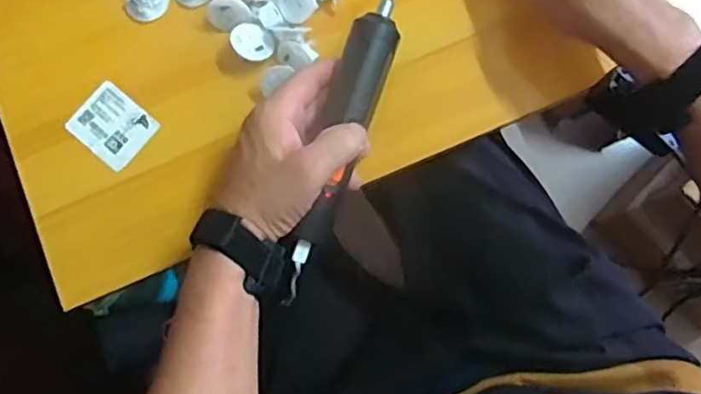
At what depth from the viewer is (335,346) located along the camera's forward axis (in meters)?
0.596

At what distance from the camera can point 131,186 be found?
1.645 ft

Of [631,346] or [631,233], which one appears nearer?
[631,346]

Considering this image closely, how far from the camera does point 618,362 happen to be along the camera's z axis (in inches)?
19.08

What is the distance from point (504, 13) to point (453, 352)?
0.282 meters

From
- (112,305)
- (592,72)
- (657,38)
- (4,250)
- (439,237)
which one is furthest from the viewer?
(112,305)

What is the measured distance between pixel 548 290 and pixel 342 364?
7.93 inches

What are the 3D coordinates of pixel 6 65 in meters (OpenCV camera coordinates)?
(-0.269, -0.104, 0.514)

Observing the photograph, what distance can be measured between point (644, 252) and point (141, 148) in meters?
0.629

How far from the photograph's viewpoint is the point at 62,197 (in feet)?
1.625

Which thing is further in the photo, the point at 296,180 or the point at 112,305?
the point at 112,305

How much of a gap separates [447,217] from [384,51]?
16.1 cm

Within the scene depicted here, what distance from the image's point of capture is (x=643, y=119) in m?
0.442

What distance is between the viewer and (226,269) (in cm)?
40.9

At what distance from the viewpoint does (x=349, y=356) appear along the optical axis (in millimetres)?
596

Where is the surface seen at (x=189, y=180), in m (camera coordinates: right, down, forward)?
(-0.125, -0.013, 0.507)

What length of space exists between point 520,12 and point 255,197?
0.869ft

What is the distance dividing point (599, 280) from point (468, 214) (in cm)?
11.8

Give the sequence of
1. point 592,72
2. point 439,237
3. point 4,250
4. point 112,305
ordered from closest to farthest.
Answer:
point 592,72 < point 439,237 < point 4,250 < point 112,305

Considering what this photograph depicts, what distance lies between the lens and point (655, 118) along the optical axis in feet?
1.392

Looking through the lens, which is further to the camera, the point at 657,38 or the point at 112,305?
the point at 112,305

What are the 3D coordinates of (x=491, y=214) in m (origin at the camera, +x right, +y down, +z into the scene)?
(0.117, 0.014, 0.527)

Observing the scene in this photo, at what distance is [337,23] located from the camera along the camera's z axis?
0.507 metres
